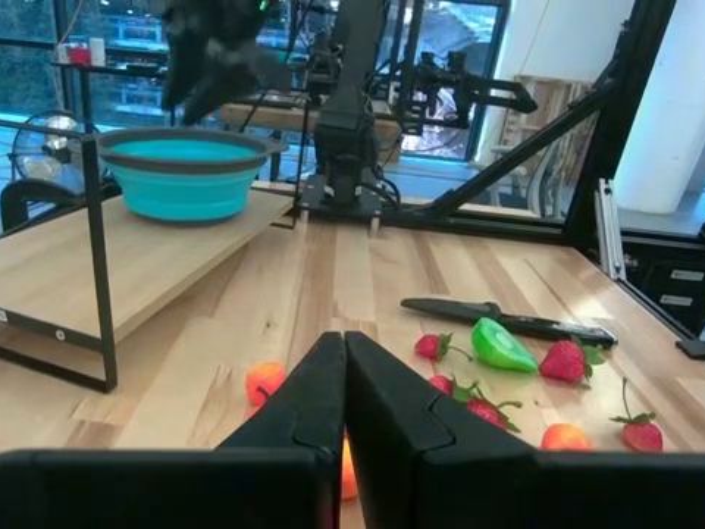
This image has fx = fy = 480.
Work out how much the end effector should move sideways and vertically to point at the fruit at pixel (503, 353). Report lengths in inches. -> 6.2 right and 5.9 down
does the gripper need to shift right to line up with the knife
Write 1 for yes and 0 for no. -> 1
Which side would I find the wooden board at pixel (24, 274) on relative to my fingers, left or right? -> left
